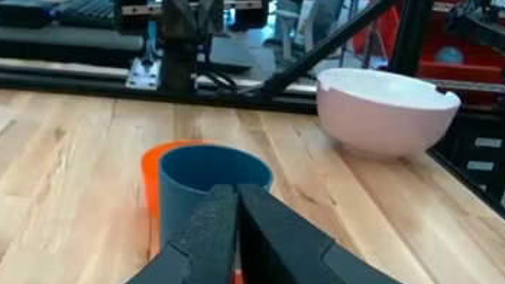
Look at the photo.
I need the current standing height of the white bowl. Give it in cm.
Roughly 8.9 cm.

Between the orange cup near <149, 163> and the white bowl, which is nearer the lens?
The orange cup.

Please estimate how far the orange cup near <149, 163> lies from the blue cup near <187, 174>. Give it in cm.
Roughly 12.1 cm.

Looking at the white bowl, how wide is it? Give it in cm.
Roughly 16.1 cm.

